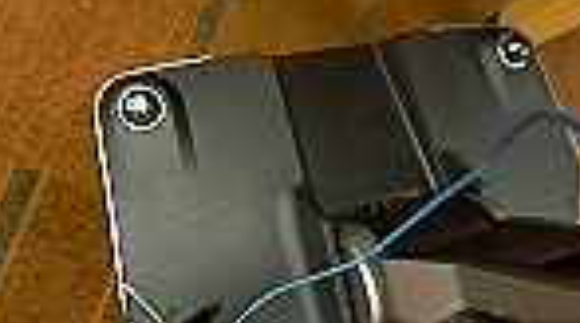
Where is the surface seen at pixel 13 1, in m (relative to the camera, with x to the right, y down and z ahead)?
(-0.522, -0.303, 0.657)

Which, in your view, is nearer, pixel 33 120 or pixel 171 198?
pixel 171 198

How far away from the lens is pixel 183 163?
41.7cm

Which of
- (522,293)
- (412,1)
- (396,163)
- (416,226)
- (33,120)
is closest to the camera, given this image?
(522,293)

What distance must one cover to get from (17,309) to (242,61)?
585 mm

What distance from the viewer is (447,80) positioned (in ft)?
1.713

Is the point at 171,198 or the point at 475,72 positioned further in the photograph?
the point at 475,72

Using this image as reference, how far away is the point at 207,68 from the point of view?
17.73 inches

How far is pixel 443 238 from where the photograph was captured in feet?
1.166

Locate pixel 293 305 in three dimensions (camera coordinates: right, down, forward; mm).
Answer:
(4, 155, 383)

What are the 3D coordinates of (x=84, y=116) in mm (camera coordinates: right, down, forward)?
(-388, -86, 661)

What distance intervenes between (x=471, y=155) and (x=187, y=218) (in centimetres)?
38.6

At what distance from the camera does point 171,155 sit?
0.415m

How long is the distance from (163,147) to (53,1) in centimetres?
49.6

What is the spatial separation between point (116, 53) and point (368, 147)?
1.717 ft

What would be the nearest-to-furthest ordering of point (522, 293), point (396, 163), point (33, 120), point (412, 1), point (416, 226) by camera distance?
point (522, 293) → point (416, 226) → point (396, 163) → point (33, 120) → point (412, 1)

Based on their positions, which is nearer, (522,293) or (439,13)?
(522,293)

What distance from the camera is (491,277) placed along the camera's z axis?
0.728 ft

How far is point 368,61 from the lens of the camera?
53.6 cm

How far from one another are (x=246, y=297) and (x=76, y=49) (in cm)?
58.8

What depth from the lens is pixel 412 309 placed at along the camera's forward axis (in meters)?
0.296

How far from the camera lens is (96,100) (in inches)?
16.42

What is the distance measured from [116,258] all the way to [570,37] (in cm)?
118.6
